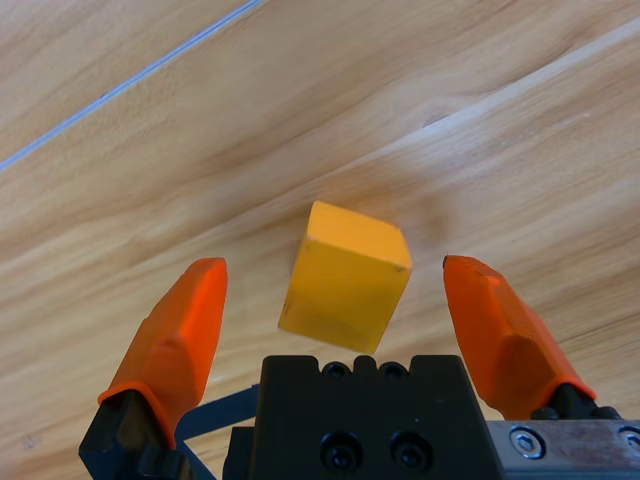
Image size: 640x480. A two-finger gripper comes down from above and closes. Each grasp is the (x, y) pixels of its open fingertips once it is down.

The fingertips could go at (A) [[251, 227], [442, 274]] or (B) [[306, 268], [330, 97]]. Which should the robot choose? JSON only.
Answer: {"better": "A", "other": "finger_hits_object"}

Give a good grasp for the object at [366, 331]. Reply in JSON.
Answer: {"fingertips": [[273, 241], [412, 282]]}

